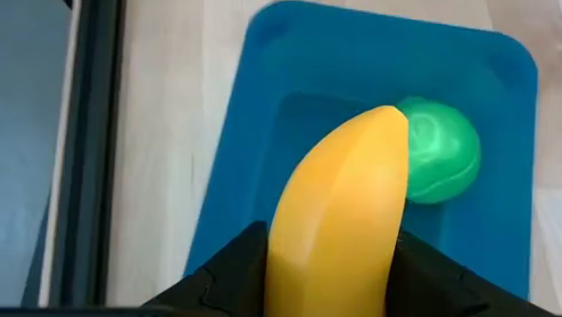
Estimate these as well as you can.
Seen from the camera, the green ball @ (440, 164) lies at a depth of 6.4 in.
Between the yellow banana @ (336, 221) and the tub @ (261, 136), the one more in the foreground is the yellow banana.
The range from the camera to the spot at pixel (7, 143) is 35.0 in.
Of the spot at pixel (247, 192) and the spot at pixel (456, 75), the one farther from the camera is the spot at pixel (247, 192).
